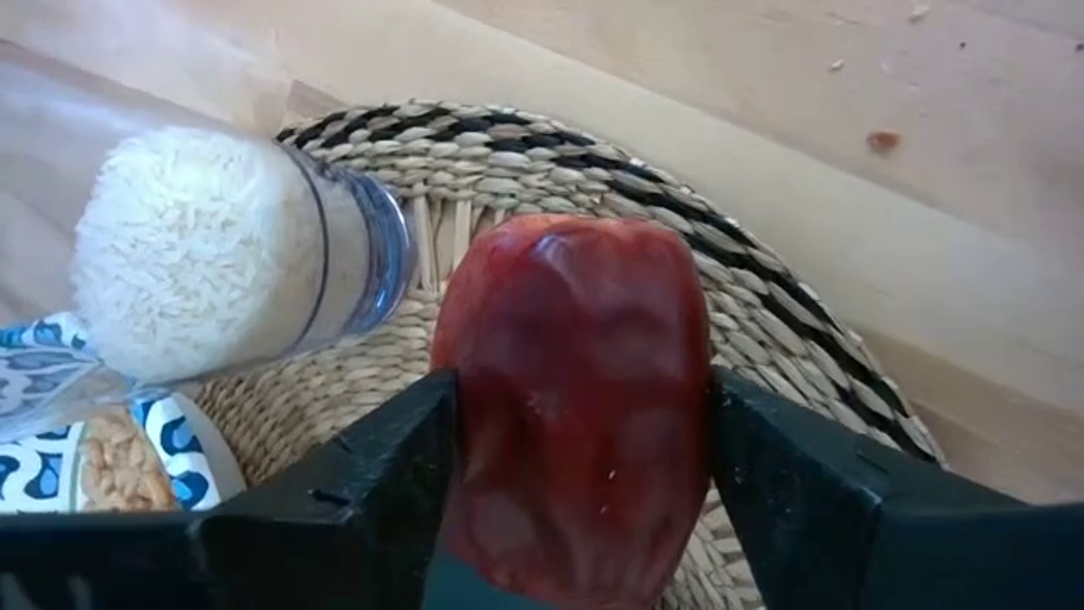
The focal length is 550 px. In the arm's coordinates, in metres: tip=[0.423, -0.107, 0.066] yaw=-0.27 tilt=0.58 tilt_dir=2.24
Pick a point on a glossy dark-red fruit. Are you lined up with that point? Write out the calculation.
Glossy dark-red fruit: pixel (573, 382)
Going straight down, the gripper lands at: (590, 395)
Gap right in the picture ≈ 0.004 m
Gap up in the picture ≈ 0.006 m
Picture right, in the arm's axes = (cos(yaw), sin(yaw)) = (cos(-0.27), sin(-0.27)) = (0.964, -0.267)
Picture up, in the arm's axes = (-sin(yaw), cos(yaw)) = (0.267, 0.964)
Move = gap right * picture right + gap up * picture up = 0.004 * (0.964, -0.267) + 0.006 * (0.267, 0.964) = (0.005, 0.005) m
Target = tip + move = (0.423, -0.107) + (0.005, 0.005) = (0.428, -0.102) m
Distance to move = sqrt(0.005^2 + 0.005^2) = 0.007 m
Lined up (within 0.02 m)? 0.007 < 0.02, so yes
